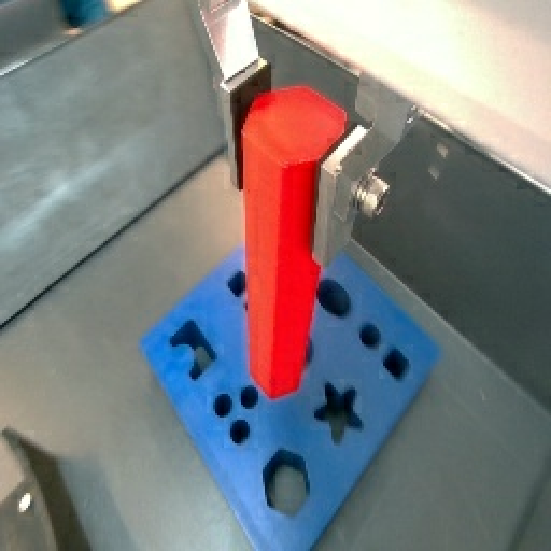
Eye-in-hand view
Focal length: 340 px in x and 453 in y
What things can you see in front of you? I can see metal gripper fingers, a long red hexagonal peg, and a blue board with shaped holes on a grey surface with grey walls around it.
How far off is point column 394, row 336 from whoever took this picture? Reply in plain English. 35.4cm or so.
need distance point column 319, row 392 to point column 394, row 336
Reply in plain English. I'd say 9.4cm.
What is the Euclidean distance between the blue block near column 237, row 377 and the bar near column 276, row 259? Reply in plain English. Best guess: 21.9cm.
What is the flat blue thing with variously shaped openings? A peg board with shaped holes
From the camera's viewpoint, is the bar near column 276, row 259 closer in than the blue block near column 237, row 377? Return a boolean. True
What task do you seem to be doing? I seem to be inserting a red hexagonal peg into the matching hole in a blue board.
